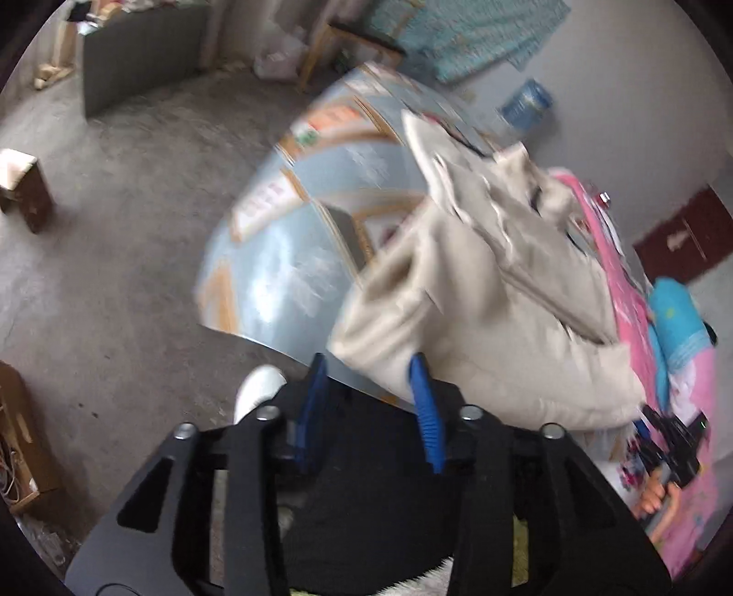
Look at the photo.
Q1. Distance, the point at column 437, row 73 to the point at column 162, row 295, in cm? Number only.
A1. 197.5

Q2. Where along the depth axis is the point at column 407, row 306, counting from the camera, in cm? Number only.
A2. 14.9

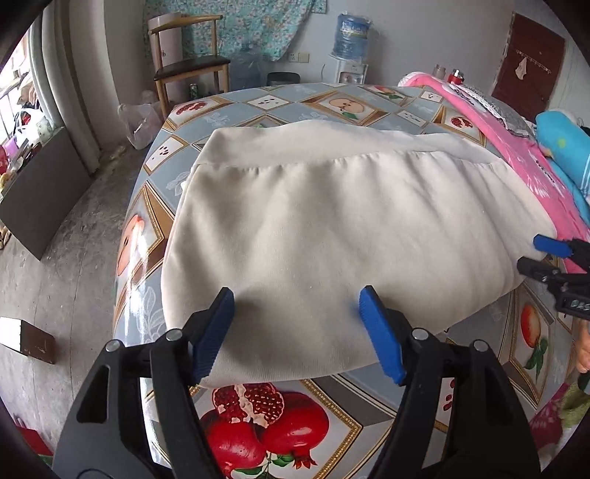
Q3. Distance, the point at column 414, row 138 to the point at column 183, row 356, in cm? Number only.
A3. 31.1

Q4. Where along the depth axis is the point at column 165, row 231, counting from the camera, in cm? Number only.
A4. 17.8

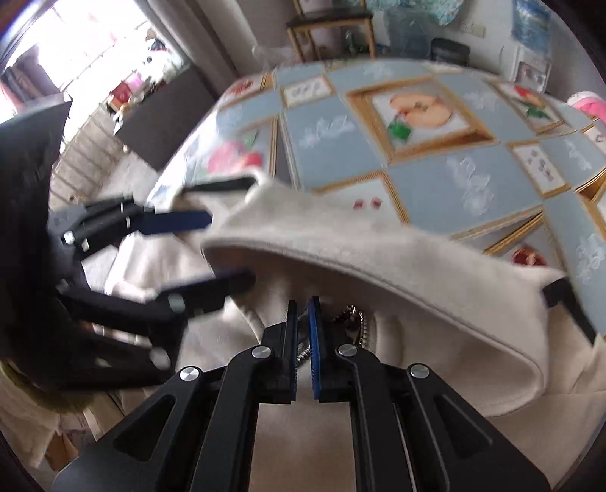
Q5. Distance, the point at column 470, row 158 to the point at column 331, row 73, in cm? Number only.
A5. 22.4

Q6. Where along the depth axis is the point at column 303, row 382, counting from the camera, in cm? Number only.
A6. 11.8

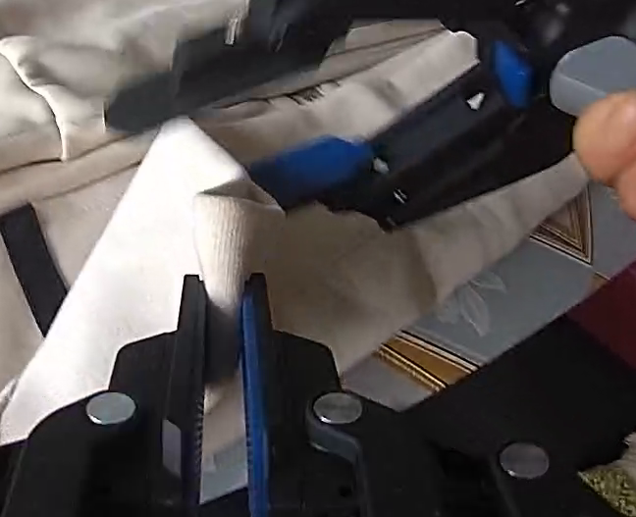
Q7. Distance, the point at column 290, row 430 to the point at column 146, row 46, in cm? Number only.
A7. 25.4

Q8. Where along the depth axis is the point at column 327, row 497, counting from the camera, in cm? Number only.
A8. 7.4

